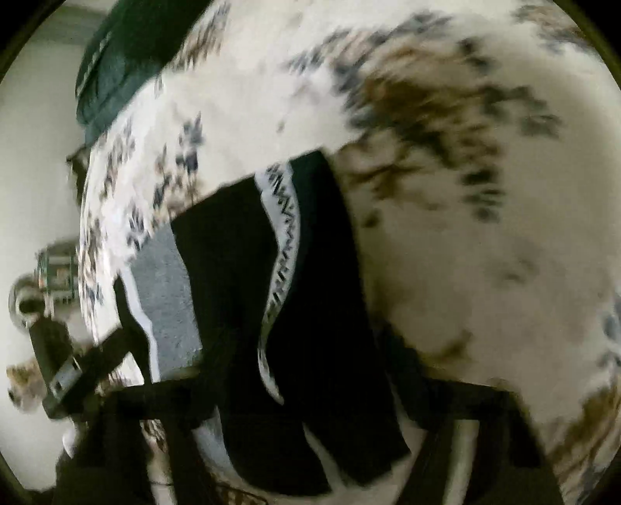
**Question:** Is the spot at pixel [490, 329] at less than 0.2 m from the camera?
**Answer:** yes

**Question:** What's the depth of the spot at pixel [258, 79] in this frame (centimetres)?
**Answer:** roughly 19.1 cm

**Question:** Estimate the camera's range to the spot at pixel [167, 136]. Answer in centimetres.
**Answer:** roughly 27.4 cm

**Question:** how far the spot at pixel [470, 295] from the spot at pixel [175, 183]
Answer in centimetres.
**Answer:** roughly 32.4 cm

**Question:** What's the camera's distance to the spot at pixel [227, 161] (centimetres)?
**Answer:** roughly 21.3 cm

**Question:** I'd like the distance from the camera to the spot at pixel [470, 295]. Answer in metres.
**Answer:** roughly 0.102 m

